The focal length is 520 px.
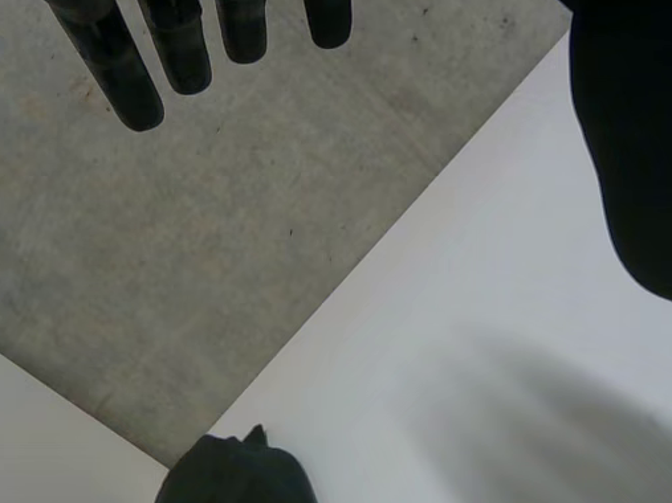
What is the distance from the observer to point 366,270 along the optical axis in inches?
26.69

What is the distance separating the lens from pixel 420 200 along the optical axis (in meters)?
0.709

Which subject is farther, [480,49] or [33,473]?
[480,49]

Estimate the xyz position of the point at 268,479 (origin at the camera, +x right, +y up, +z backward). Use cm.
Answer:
(-4.9, -16.7, -38.2)

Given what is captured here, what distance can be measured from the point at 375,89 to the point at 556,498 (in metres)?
0.575

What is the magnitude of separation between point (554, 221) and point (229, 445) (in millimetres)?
326

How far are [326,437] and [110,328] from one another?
0.385 m

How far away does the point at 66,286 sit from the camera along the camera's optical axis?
672 millimetres

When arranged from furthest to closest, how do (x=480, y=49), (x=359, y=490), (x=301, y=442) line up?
(x=480, y=49), (x=301, y=442), (x=359, y=490)

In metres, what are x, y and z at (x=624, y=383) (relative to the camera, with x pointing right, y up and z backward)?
(0.138, -0.063, -0.246)

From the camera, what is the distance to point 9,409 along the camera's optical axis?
1.965ft

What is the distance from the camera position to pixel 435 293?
1.545 feet

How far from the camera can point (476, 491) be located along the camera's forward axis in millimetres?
274

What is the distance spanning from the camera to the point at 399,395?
0.399 metres

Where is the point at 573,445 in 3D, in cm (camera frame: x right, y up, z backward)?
(11.3, -9.2, -24.5)

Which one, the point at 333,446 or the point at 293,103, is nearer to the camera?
the point at 333,446

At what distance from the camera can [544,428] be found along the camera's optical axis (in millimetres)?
266

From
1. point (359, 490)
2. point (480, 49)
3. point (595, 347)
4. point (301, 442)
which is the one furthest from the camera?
point (480, 49)

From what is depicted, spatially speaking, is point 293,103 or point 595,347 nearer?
point 595,347

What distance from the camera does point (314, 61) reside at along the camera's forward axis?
2.229 ft

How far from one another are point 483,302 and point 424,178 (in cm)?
36.5

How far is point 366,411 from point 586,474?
0.700 ft

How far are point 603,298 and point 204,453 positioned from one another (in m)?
0.358
